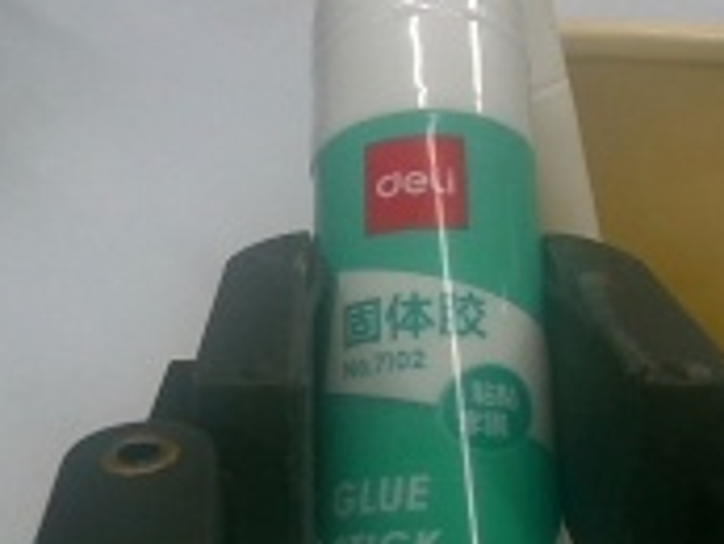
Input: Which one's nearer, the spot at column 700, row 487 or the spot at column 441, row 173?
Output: spot at column 700, row 487
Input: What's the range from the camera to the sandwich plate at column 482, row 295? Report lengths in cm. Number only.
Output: No sandwich plate visible.
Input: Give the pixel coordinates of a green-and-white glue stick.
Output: column 433, row 336
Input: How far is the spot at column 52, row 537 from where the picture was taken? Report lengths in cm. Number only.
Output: 6.3
